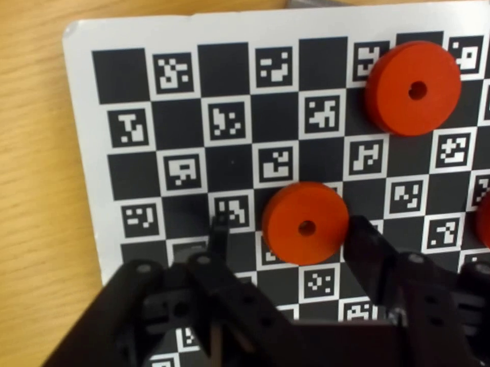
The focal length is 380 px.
From the image, the width of the reddish-orange disc @ (414, 79) is estimated at 0.037 m.
The image puts the reddish-orange disc @ (414, 79) at a depth of 0.145 m.
The breadth of the orange disc @ (305, 215) is about 0.037 m.
